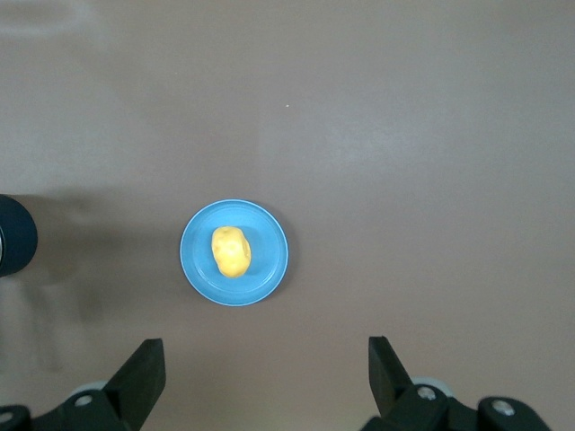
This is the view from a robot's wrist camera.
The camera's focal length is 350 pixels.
If I'm looking through this camera, how far away is the surface at (176, 235) in cm?
Answer:
65.4 centimetres
The potato at (231, 252) is how far from the camera in cm?
Answer:
59.8 centimetres
What is the depth value of the surface at (343, 92) in cm?
Answer:
61.2 centimetres
Please determine how far apart the potato at (231, 252) and the surface at (380, 233) are. (in cm)
Answer:
27.1 centimetres
Are the camera and the surface at (120, 126) separated by more than 26 centimetres?
Answer:
yes
I want to know how far the surface at (137, 161) is from the surface at (343, 92). (in cm)
Answer:
39.5 centimetres
how far away is the surface at (137, 161) from the camera in this shot
(in cm)
Answer:
64.1 centimetres
Checking: how far is the surface at (164, 39) from my camera right now in cm?
Answer:
61.4 centimetres
